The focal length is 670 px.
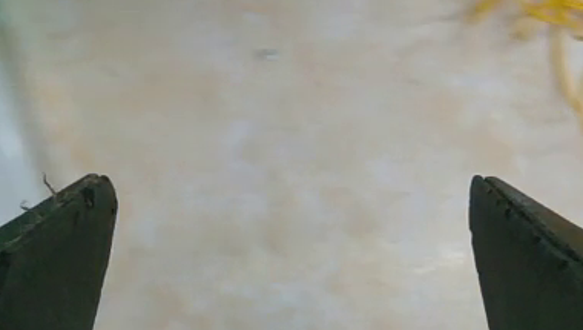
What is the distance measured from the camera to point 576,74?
26.9 cm

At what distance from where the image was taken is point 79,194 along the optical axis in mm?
129

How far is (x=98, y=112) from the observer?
28.0cm

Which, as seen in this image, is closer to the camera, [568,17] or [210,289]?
[568,17]

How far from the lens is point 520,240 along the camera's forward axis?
117mm

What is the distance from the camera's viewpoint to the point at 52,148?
0.28 m

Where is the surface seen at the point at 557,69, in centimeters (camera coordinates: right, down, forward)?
(10.9, -3.9, 26.8)

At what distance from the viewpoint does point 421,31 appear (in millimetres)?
266

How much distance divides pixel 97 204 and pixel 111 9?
0.504 ft

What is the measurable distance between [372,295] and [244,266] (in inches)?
2.26

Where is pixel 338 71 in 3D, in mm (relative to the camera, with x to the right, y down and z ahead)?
(19, -39, 272)

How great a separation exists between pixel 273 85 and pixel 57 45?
9.2 centimetres

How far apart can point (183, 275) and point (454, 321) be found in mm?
122

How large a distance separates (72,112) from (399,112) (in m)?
0.14

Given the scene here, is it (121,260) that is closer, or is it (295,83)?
(295,83)

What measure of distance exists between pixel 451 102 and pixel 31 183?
171 millimetres

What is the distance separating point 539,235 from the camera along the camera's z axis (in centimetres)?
10.8

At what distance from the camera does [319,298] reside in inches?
11.75

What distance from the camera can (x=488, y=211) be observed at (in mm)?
135

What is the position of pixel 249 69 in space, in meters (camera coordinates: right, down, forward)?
(-0.018, -0.040, 0.273)

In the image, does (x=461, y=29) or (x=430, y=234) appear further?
(x=430, y=234)
